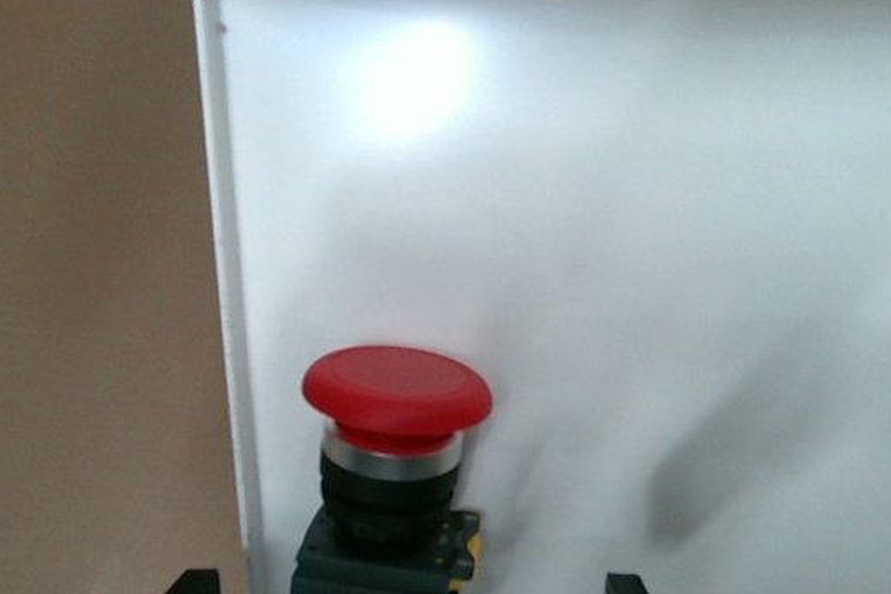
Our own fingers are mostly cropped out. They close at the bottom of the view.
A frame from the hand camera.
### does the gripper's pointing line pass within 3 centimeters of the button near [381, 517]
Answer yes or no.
Yes

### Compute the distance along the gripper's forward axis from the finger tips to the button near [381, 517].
1.6 centimeters

